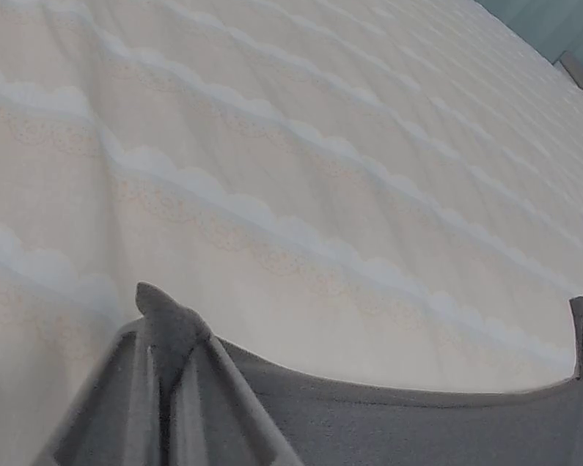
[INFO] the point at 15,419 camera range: 103mm
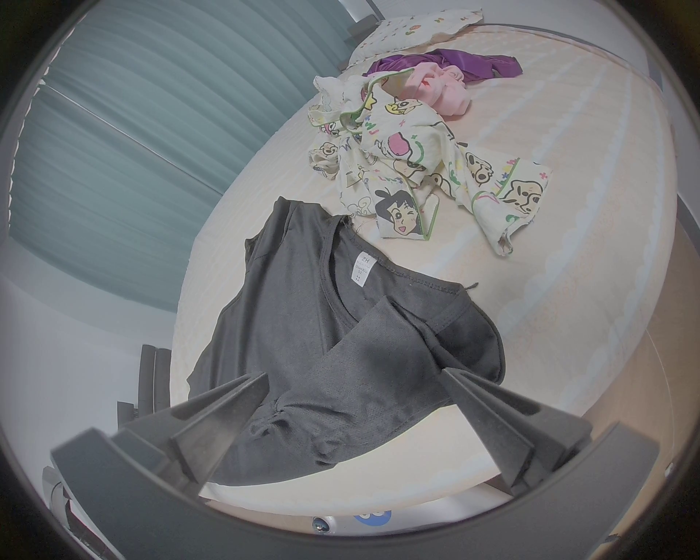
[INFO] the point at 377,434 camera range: 123mm
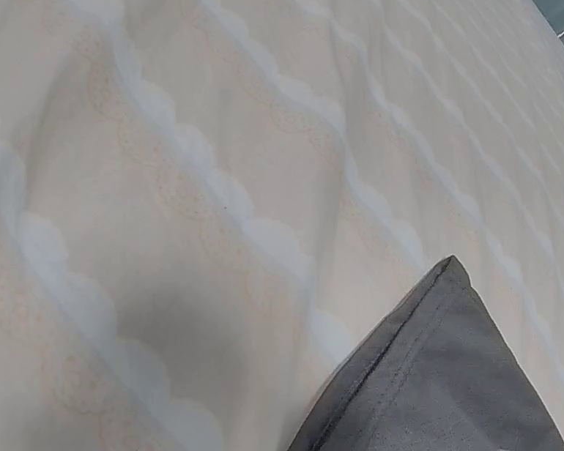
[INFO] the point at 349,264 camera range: 183mm
